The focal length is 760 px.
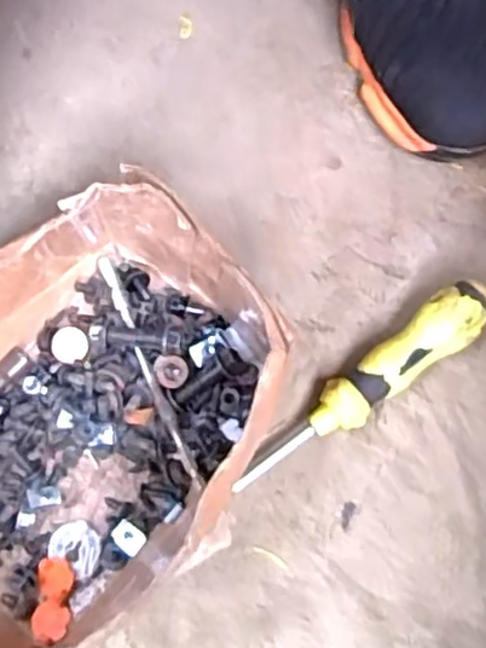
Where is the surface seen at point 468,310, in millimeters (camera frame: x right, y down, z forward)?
(121, -8, 407)

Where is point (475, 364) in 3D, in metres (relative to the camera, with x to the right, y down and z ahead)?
(0.132, 0.022, 0.431)

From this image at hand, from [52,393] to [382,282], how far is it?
0.196 metres

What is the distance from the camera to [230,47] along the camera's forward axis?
47.6 centimetres

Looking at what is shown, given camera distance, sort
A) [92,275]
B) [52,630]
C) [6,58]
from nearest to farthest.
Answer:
[52,630]
[92,275]
[6,58]

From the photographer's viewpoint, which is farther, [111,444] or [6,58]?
[6,58]

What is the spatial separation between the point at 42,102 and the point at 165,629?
315 mm

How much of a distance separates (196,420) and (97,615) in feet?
0.348

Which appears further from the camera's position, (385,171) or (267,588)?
(385,171)

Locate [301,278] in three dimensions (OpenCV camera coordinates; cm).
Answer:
(3.4, -2.8, 44.2)

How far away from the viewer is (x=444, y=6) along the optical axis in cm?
41.0

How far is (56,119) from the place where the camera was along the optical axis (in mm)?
466

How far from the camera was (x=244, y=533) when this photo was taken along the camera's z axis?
1.341 feet

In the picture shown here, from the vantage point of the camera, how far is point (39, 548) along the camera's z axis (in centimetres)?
40.4

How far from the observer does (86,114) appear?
18.28 inches

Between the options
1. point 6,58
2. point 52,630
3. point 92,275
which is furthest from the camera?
point 6,58

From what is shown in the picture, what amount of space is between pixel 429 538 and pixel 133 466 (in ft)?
0.527

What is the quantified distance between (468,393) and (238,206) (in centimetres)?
17.1

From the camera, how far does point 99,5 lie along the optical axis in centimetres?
48.4

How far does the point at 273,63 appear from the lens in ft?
1.555

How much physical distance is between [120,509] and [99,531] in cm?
1.5

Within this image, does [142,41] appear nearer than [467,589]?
No

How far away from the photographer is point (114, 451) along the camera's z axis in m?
0.414
